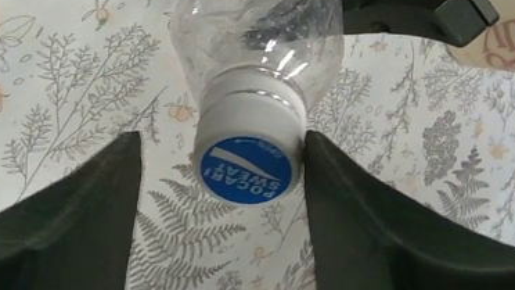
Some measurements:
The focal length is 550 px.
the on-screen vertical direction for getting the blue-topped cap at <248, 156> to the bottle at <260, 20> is up
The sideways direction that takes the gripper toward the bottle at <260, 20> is right.
